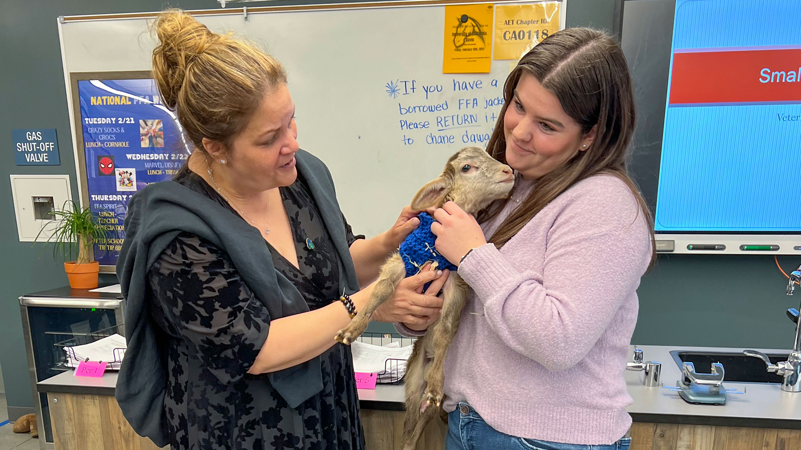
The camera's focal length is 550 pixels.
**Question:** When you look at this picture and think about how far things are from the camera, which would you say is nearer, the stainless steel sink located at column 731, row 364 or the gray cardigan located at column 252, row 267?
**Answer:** the gray cardigan

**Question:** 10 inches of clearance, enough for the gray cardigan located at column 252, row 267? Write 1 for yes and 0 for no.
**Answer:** 0

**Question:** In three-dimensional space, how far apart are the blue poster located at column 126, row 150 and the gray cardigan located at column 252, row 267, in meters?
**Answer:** 1.943 meters

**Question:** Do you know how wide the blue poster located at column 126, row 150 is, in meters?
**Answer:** 0.500 meters

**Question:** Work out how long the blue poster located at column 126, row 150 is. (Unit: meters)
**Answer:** 0.908 meters

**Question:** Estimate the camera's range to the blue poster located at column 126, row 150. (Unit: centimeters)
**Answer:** 266.1 centimeters

